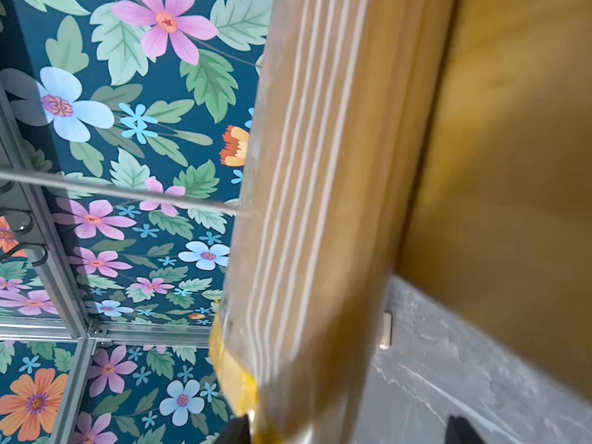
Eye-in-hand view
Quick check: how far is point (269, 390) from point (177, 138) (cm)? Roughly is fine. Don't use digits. thirty-seven centimetres
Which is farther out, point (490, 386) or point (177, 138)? point (177, 138)
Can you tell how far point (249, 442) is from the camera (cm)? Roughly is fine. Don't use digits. nine centimetres
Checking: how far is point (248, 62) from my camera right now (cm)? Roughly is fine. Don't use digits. thirty-four centimetres
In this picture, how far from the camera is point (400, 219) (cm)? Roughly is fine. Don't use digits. eight centimetres
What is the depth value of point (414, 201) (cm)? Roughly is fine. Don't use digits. eight centimetres
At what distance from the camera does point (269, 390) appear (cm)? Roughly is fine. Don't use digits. ten centimetres
